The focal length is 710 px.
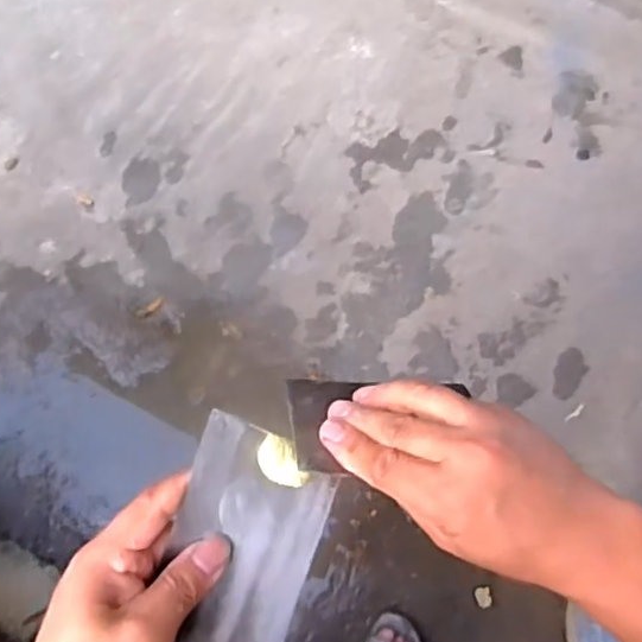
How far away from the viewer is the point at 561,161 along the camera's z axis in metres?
1.397

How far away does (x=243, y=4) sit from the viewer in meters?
1.523

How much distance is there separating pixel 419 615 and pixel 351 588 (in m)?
0.127

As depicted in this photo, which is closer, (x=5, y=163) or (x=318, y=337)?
(x=318, y=337)

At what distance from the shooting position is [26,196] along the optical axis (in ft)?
5.046

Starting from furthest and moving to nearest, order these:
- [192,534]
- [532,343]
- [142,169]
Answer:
[142,169] → [532,343] → [192,534]

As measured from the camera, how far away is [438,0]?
4.980ft

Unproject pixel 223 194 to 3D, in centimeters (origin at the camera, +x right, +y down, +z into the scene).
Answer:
(-19.9, -26.3, 148.2)

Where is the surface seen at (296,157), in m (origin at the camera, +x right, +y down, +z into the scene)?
(-0.050, -0.338, 1.461)

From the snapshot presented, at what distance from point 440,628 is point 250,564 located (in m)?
0.988

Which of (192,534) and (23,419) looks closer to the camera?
(192,534)

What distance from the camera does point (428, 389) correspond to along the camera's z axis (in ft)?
1.185

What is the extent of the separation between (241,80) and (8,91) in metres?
0.524

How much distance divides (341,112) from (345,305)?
408 mm

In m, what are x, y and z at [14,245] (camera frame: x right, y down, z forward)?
(-0.627, -0.157, 1.510)

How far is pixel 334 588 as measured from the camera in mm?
1261

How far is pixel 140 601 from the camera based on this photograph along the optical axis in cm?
33.6

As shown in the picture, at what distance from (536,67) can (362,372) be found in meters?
0.747

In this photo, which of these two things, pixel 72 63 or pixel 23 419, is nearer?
pixel 23 419

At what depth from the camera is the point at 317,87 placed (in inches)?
58.42

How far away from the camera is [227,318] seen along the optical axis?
1443mm

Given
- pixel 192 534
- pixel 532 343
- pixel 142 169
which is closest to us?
pixel 192 534

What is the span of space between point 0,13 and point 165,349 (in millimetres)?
879
